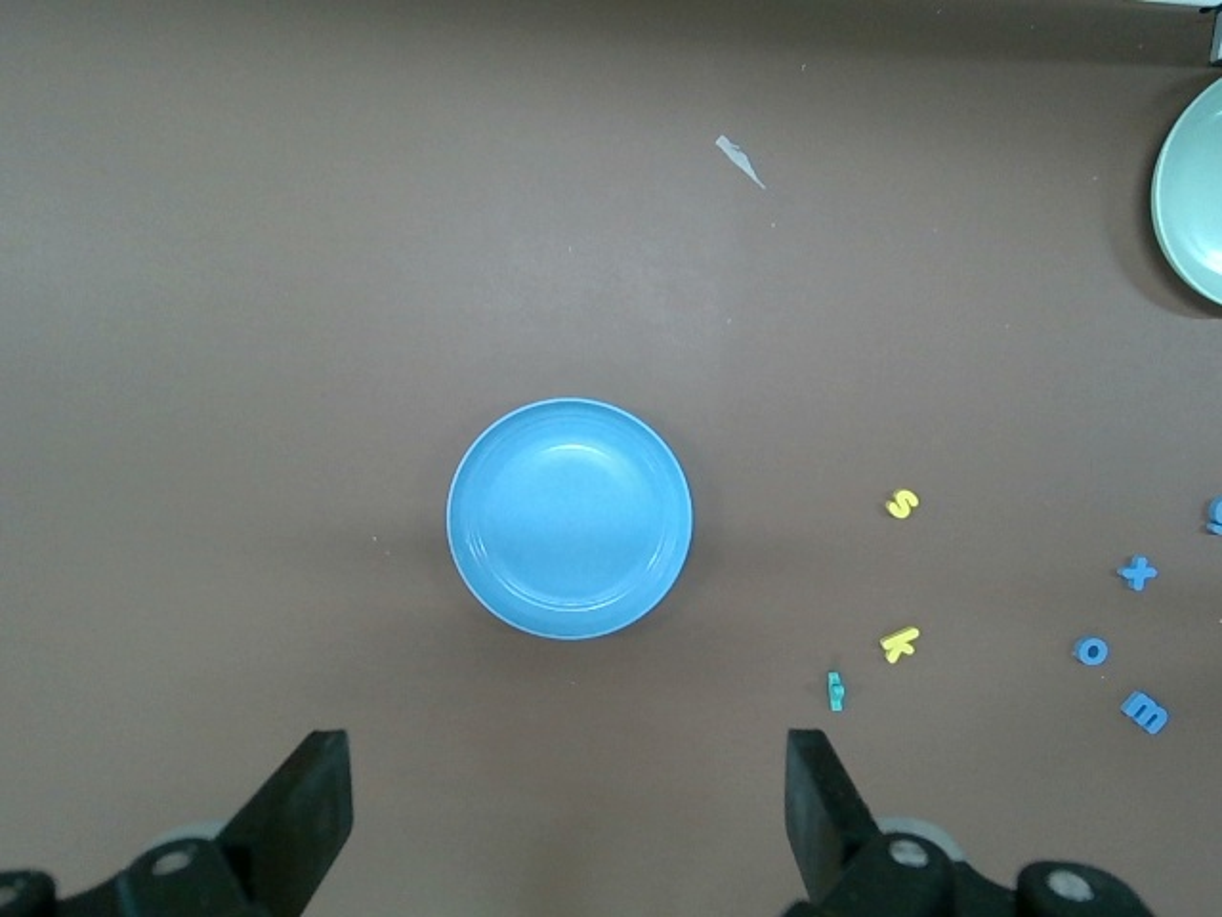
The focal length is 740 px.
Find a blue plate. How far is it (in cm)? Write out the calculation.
Location: (569, 501)
Edge pixels: (447, 519), (692, 519)
Apparent size = 692 - 447 = 245 px
Real size ≈ 19.7 cm
Distance = focal length × real size / apparent size = 740 × 19.7 / 245 = 59.5 cm
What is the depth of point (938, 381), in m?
0.619
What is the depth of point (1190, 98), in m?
0.603
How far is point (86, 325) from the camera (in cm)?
59.5
